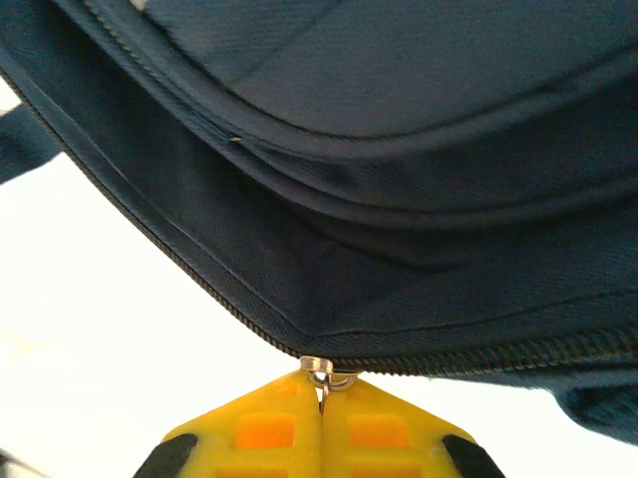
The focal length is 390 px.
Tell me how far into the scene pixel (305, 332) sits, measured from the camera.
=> About 9.8 centimeters.
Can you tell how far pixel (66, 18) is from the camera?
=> About 11.2 centimeters.
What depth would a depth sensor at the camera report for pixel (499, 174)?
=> About 10.5 centimeters.
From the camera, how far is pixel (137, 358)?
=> About 20.9 centimeters.
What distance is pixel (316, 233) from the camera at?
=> About 12.1 centimeters.
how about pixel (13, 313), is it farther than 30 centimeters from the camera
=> No.
